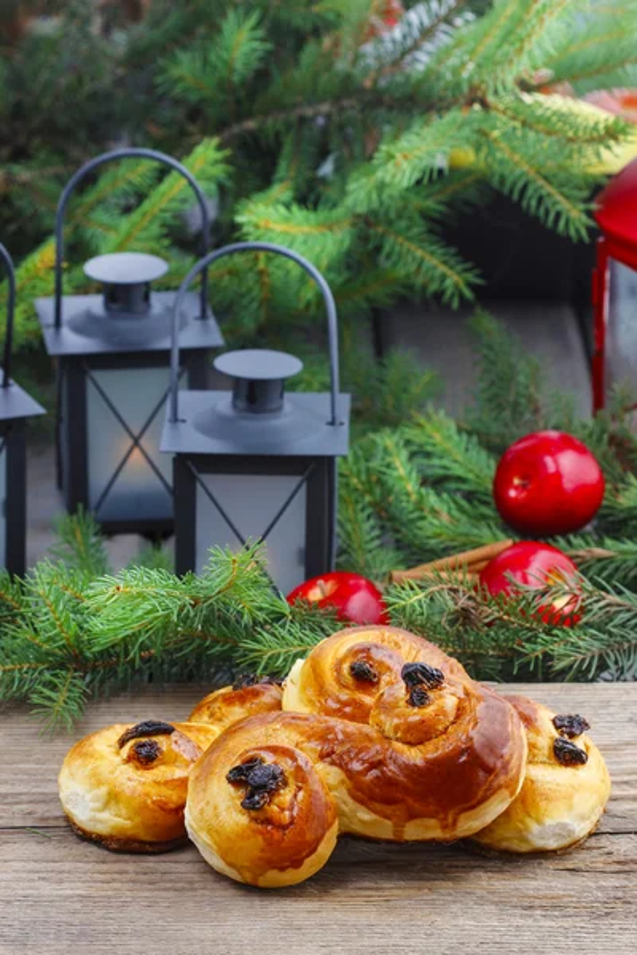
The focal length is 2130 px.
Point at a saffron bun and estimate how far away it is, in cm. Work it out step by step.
Pixel: (355, 758)
Endpoints: (187, 822), (508, 704)
Size in the image = sqrt((508 - 187)**2 + (822 - 704)**2) = 342 px
Physical size ~ 11.9 cm
Distance from the camera = focal length * physical size / size in the image = 2130 * 11.9 / 342 = 74.1 cm
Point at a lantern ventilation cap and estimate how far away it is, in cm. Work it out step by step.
Pixel: (258, 378)
Endpoints: (217, 370), (297, 373)
Size in the image = sqrt((297 - 217)**2 + (373 - 370)**2) = 80 px
Physical size ~ 3.5 cm
Distance from the camera = focal length * physical size / size in the image = 2130 * 3.5 / 80 = 93.2 cm
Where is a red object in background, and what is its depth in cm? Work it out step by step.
Pixel: (548, 484)
Endpoints: (494, 491), (602, 478)
Size in the image = sqrt((602 - 494)**2 + (491 - 478)**2) = 109 px
Physical size ~ 5.3 cm
Distance from the camera = focal length * physical size / size in the image = 2130 * 5.3 / 109 = 103.6 cm
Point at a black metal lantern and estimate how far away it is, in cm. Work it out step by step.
Pixel: (121, 373)
Endpoints: (112, 532), (134, 150)
Size in the image = sqrt((134 - 112)**2 + (532 - 150)**2) = 383 px
Physical size ~ 18.5 cm
Distance from the camera = focal length * physical size / size in the image = 2130 * 18.5 / 383 = 102.9 cm
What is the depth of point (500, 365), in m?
1.210
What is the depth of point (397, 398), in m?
1.224
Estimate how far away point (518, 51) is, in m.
1.172
